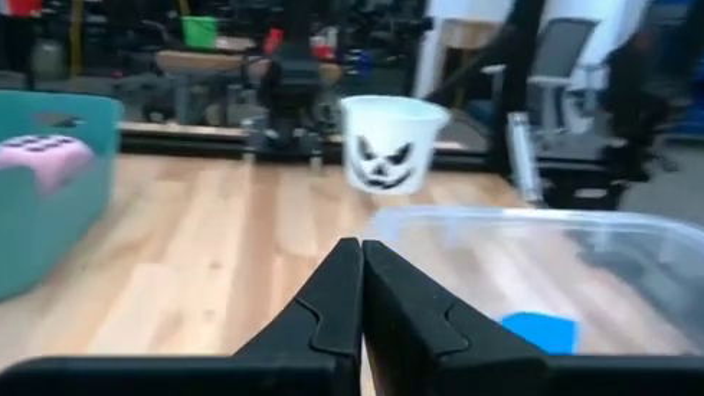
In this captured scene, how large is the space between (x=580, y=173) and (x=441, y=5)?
14.678 feet

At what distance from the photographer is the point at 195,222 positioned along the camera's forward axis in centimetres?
53.3

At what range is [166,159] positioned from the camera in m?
0.719

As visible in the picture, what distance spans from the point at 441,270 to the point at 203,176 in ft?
1.617

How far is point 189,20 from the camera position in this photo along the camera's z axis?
7.066 ft

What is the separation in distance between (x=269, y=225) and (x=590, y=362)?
0.523 metres

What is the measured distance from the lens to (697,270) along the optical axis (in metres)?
0.251

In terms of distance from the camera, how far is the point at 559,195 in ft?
2.735

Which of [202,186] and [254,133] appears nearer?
[202,186]

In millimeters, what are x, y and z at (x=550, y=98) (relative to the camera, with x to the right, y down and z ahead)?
(1196, -605, 2880)

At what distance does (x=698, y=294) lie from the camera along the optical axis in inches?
9.92

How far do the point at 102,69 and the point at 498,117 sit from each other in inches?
188.88

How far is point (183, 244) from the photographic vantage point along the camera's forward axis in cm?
48.5

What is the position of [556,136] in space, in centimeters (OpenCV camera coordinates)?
(125.7, -38.6, 295.3)

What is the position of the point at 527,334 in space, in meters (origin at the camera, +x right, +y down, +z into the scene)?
(0.089, 0.070, 0.246)

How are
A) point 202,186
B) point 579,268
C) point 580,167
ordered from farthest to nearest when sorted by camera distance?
point 580,167 > point 202,186 > point 579,268

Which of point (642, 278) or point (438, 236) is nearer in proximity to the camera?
point (438, 236)

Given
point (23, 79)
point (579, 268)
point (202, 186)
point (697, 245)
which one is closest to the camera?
point (697, 245)

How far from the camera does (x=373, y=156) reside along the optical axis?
652 mm

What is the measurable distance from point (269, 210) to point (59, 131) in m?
0.278

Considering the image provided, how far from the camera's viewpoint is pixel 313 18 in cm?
67.5

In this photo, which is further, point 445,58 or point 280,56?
point 445,58

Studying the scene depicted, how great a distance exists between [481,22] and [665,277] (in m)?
5.166
